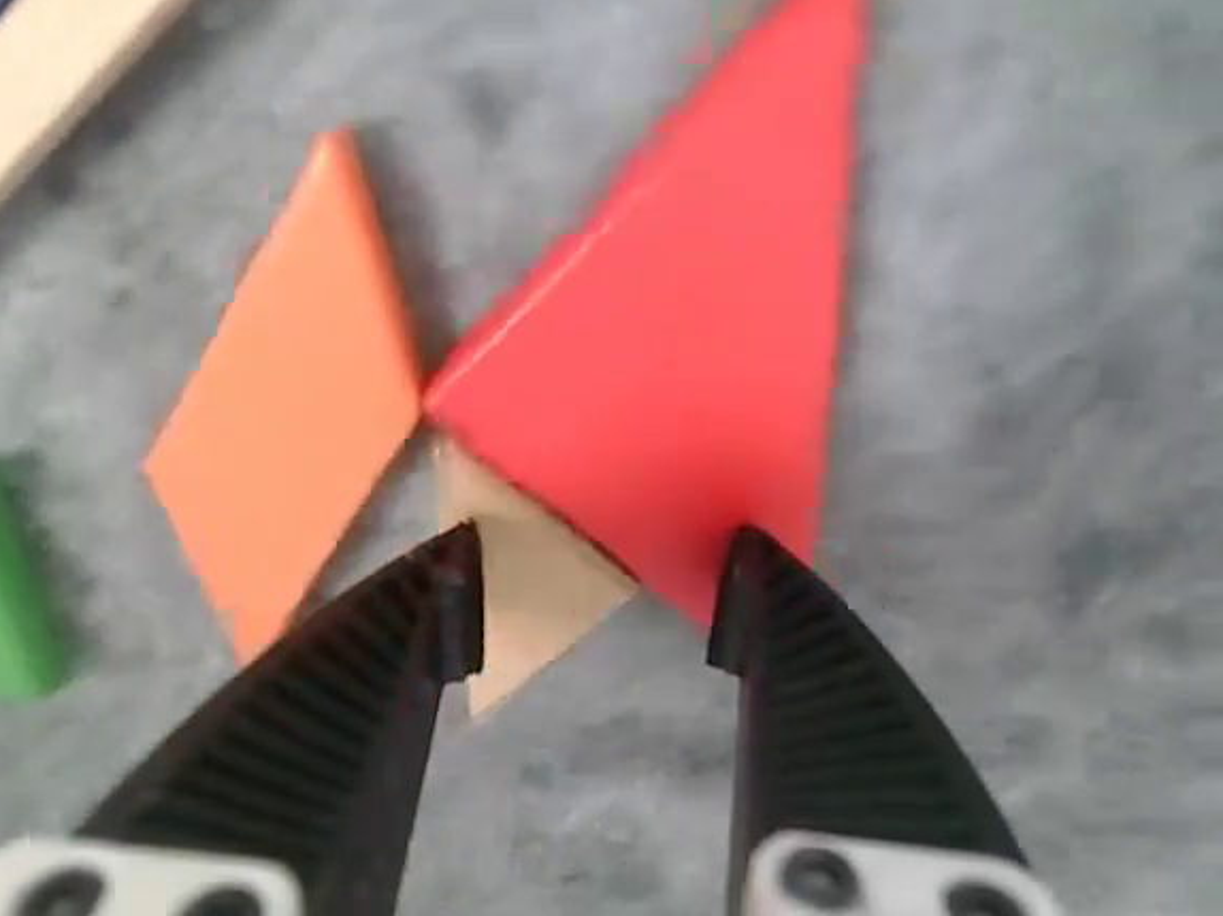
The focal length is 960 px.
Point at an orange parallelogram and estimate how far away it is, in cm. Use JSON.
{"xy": [286, 405], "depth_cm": 12.0}
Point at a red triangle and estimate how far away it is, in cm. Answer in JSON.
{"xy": [680, 333], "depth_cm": 11.4}
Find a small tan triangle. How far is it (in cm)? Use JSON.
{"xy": [527, 597], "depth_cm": 13.4}
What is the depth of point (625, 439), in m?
0.121
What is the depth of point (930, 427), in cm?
11.6
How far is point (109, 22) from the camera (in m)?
0.099
